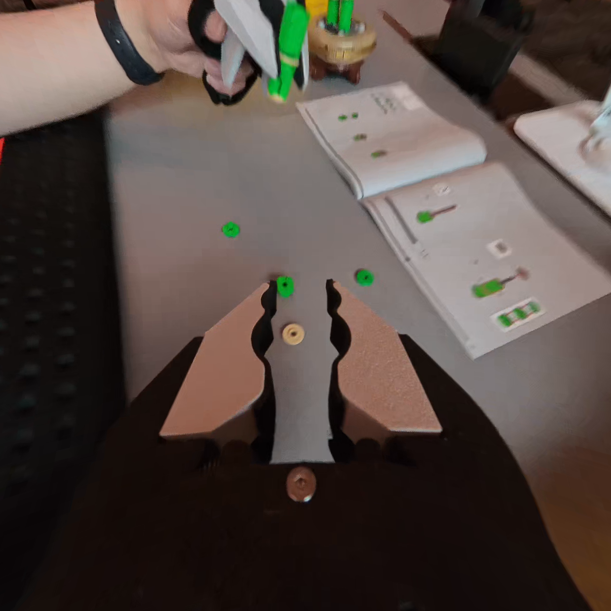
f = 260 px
Measured in 3D, the distance from the point at (531,128) to the point at (167,188) is 18.7 in.
Measured in 3D, the distance from the point at (244,219) to the point at (606,383) is 13.6 in.
Measured in 3D, the distance from the point at (326,113) to the point at (184,243) is 10.7 in.
The point at (531,128) is at a depth of 13.6 in.
